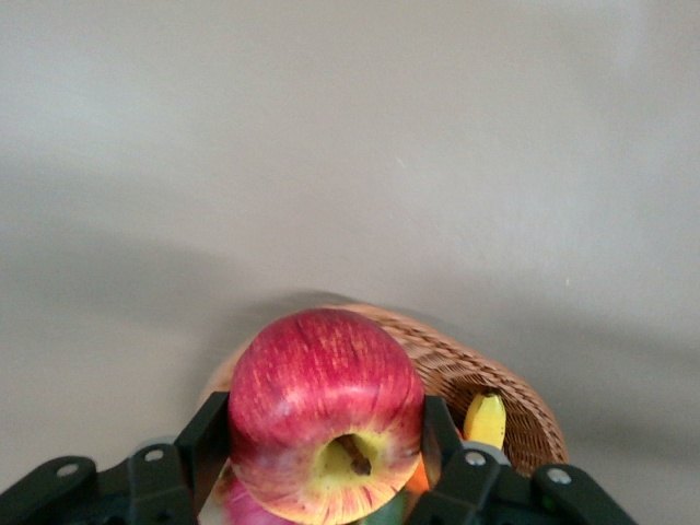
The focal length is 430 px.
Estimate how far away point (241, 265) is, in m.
0.394
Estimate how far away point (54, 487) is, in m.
0.096
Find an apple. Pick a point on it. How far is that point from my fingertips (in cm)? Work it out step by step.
Where the fingertips would meet: pixel (326, 427), depth ≈ 16.4 cm
Apple: pixel (326, 396), depth ≈ 12.5 cm
Forward = object depth − fingertip depth = 12.5 − 16.4 = -3.9 cm
Right of the fingertips ≈ 0.2 cm
Down from the fingertips ≈ -2.4 cm
Straight-line distance = √(forward² + right² + down²) = √((-3.9)² + 0.2² + (-2.4)²) = 4.6 cm
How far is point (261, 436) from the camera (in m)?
0.126
